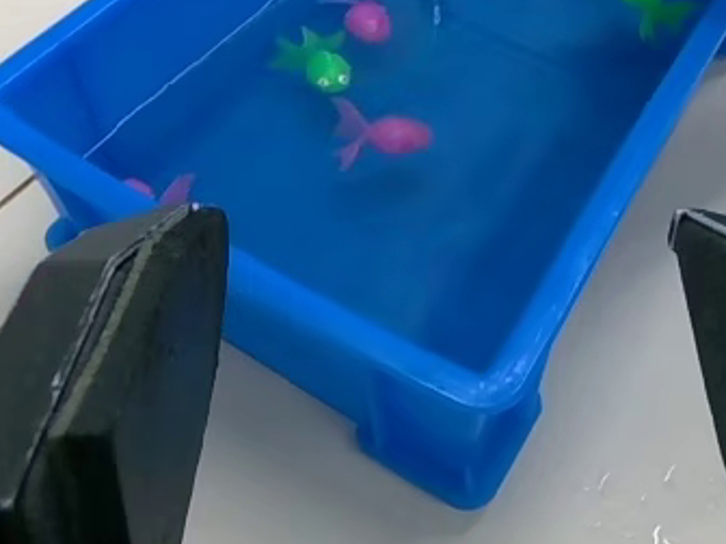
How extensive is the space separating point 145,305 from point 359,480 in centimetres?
21.0

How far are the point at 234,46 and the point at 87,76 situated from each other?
7.3 cm

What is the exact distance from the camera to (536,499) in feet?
0.873

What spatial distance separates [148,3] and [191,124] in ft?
0.176

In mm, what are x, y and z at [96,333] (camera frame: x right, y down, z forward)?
(-20, 5, 68)

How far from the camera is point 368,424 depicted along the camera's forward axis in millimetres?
261

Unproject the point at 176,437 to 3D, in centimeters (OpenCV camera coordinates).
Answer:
(-1.6, 1.4, 7.8)

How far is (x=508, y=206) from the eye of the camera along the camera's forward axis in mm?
308

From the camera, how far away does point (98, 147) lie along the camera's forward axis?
0.314 meters

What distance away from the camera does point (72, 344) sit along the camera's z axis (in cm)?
6.6

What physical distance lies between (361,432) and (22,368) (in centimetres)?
21.2

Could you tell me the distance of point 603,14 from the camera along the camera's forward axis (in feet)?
1.200

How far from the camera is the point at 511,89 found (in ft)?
1.122

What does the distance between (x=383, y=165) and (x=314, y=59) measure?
6.2cm

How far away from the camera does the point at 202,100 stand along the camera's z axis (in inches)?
13.38

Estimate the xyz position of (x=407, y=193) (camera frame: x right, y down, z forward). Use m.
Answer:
(0.016, -0.030, 0.315)

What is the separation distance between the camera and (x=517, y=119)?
1.089 feet
